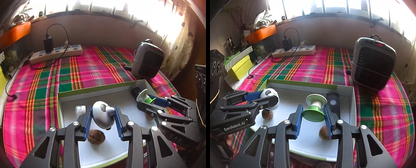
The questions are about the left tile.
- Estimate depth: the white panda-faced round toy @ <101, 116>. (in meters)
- 0.099 meters
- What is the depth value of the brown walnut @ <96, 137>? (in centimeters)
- 10.7 centimeters
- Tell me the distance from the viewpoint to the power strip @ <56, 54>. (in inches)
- 10.5 inches
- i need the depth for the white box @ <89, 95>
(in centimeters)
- 17.8 centimeters
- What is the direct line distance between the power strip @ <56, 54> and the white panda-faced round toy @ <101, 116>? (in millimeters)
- 307 millimeters
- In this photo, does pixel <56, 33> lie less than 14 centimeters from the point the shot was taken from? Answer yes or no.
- no
